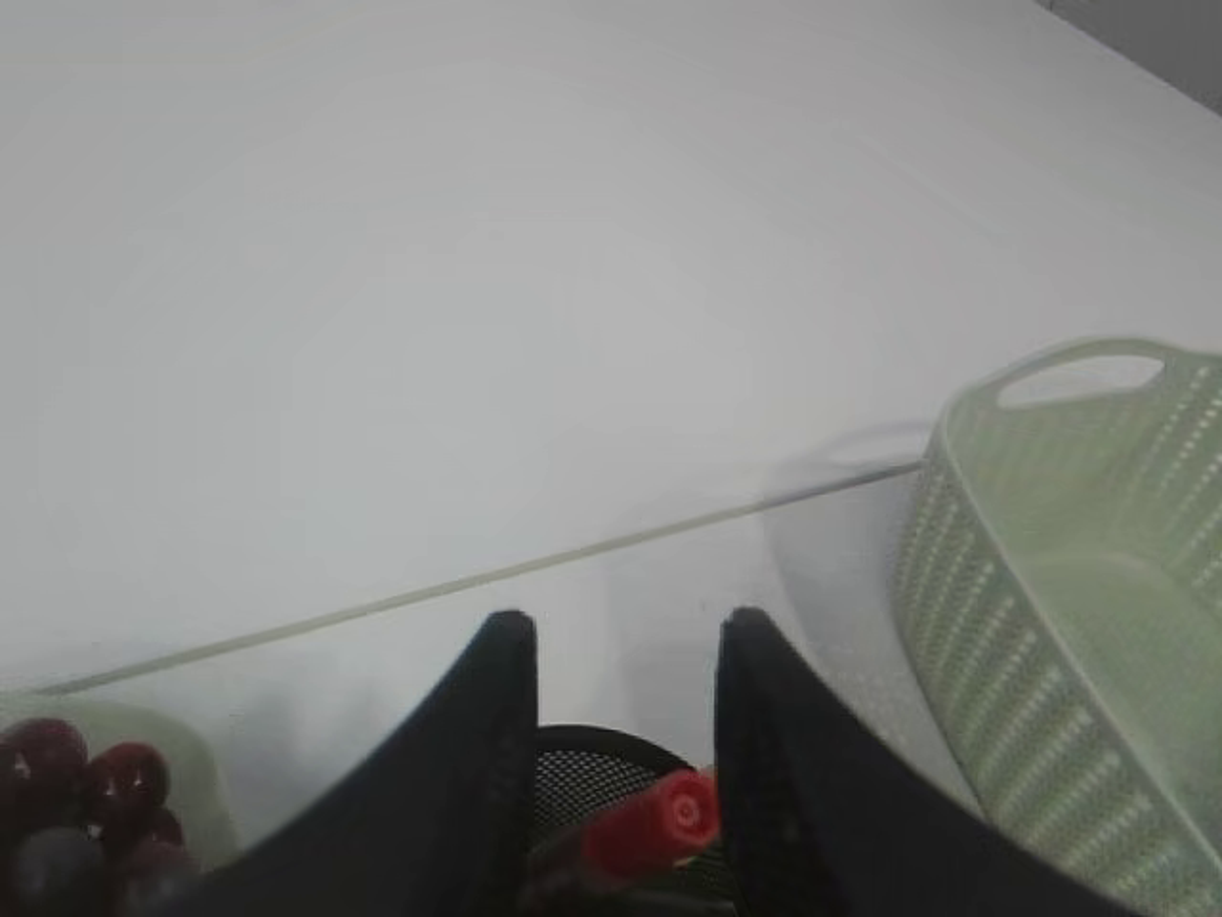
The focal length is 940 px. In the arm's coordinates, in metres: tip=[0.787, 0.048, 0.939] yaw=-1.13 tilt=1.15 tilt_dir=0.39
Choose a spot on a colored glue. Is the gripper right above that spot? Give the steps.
Colored glue: at (650, 828)
Where the gripper would land: (576, 885)
Error right in the picture ≈ 0.010 m
Error up in the picture ≈ 0.003 m
Picture right, in the arm's axes = (cos(yaw), sin(yaw)) = (cos(-1.13), sin(-1.13)) = (0.427, -0.904)
Picture up, in the arm's axes = (-sin(yaw), cos(yaw)) = (0.904, 0.427)
Move = error right · picture right + error up · picture up = 0.010 · (0.427, -0.904) + 0.003 · (0.904, 0.427) = (0.007, -0.008) m
Target = tip + move = (0.787, 0.048) + (0.007, -0.008) = (0.794, 0.040) m
Distance to move = √(0.007² + (-0.008)²) = 0.011 m
Lined up (within 0.02 m)? 0.011 < 0.02, so yes
